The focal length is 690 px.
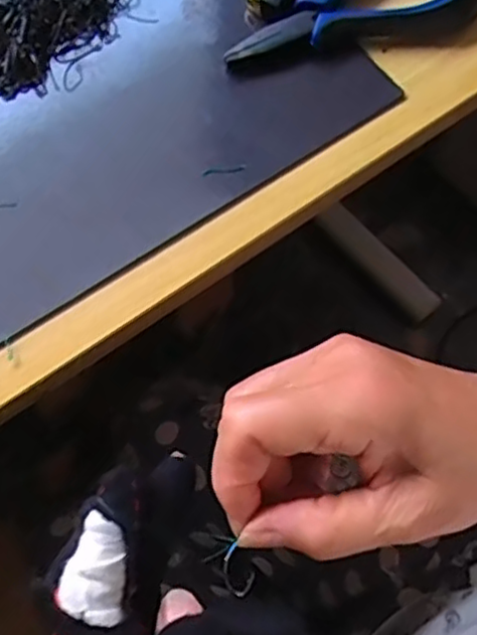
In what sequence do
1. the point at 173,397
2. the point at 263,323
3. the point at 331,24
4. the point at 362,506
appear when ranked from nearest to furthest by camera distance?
the point at 362,506
the point at 331,24
the point at 173,397
the point at 263,323

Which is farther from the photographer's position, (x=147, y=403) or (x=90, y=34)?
(x=147, y=403)

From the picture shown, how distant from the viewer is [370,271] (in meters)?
1.167

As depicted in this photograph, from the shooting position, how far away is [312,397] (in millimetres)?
235

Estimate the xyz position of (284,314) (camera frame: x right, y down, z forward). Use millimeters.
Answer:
(75, -5, 1134)

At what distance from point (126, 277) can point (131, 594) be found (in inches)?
4.61

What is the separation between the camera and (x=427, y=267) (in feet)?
4.009

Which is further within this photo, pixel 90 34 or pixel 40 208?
pixel 90 34

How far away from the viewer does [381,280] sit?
116.4 cm

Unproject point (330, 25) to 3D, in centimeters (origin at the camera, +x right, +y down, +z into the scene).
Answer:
(4.1, -12.9, 30.5)

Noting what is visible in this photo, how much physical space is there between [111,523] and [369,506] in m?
0.090

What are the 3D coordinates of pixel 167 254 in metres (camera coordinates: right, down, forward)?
(-0.029, -0.026, 0.280)

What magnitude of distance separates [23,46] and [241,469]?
0.673 ft

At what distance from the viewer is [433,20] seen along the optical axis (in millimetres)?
314

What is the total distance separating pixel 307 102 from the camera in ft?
1.007

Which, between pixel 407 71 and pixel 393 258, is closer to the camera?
pixel 407 71

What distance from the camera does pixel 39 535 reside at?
1032mm

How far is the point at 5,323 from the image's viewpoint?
26.8cm

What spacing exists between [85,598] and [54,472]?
0.878m

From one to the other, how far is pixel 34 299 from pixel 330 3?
187 mm

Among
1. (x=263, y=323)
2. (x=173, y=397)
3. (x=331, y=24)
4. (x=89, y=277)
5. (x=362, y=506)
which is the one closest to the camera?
(x=362, y=506)

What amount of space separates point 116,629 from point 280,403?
0.090 metres

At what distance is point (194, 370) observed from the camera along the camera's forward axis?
1.107 meters
